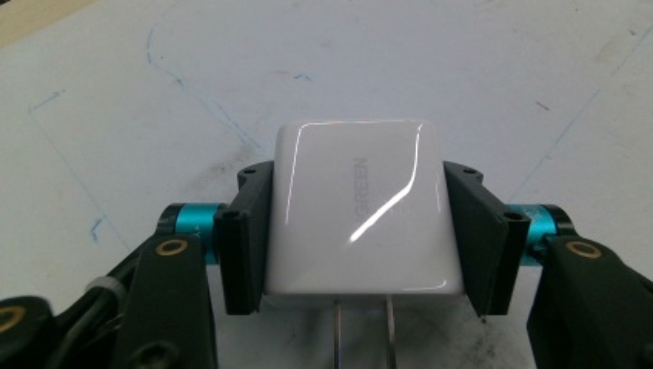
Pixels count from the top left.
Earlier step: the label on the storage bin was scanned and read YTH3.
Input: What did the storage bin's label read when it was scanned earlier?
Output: YTH3
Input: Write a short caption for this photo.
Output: A robot gripper holds a white charger plug above a pale, marked surface.
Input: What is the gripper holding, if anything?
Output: A white charger plug
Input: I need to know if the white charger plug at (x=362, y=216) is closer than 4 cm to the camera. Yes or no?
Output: no
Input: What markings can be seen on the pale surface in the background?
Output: It has thin blue pen-like lines and some dark smudges.
